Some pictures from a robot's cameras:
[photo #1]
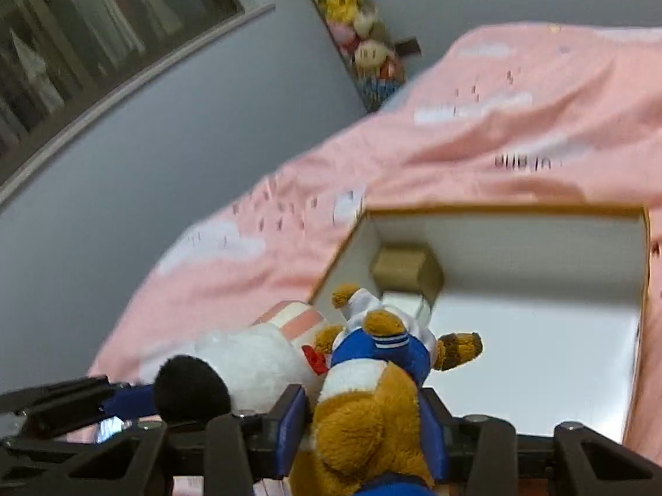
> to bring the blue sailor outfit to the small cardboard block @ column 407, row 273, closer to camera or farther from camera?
Farther
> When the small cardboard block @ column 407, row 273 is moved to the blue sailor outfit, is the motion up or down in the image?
Down
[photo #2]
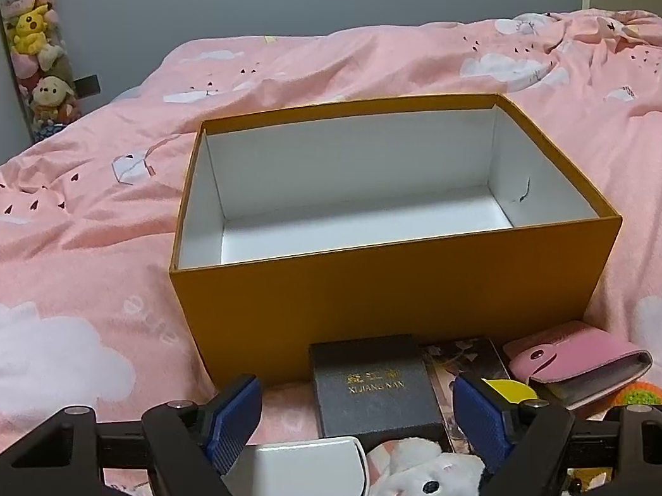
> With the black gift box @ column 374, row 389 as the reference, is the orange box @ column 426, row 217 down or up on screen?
Up
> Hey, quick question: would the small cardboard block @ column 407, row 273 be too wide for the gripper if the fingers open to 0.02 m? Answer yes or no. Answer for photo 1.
Yes
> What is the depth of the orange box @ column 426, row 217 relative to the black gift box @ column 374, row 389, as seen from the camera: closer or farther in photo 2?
Farther
